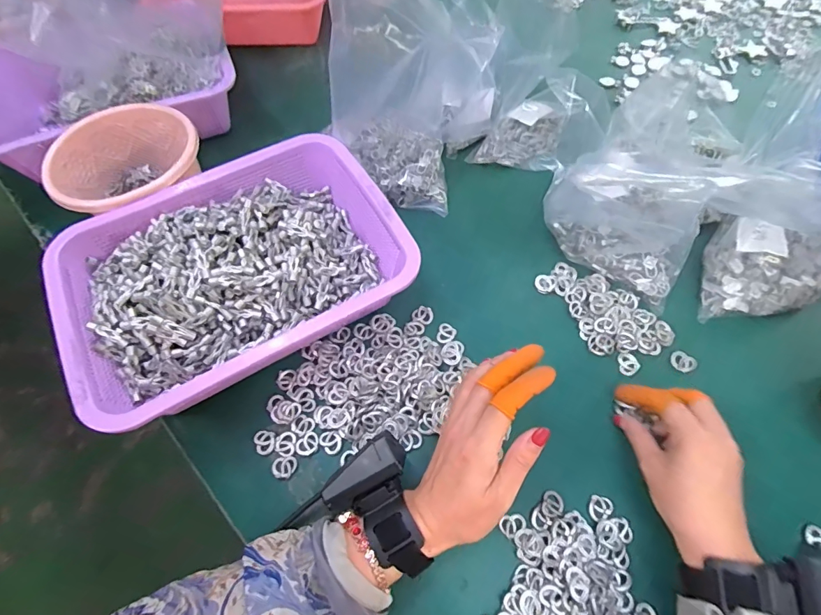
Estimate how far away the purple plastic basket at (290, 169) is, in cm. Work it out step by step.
Edges: (56, 347), (395, 209)
True size ≈ 35.9 cm
Apparent size = sqrt((395 - 56)^2 + (347 - 209)^2) = 366 px
Focal length ≈ 430 px
Depth = focal length * true size / apparent size = 430 * 35.9 / 366 = 42.2 cm
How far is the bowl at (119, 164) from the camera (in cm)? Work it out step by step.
Edges: (44, 189), (194, 125)
True size ≈ 17.5 cm
Apparent size = sqrt((194 - 44)^2 + (189 - 125)^2) = 163 px
Depth = focal length * true size / apparent size = 430 * 17.5 / 163 = 46.2 cm
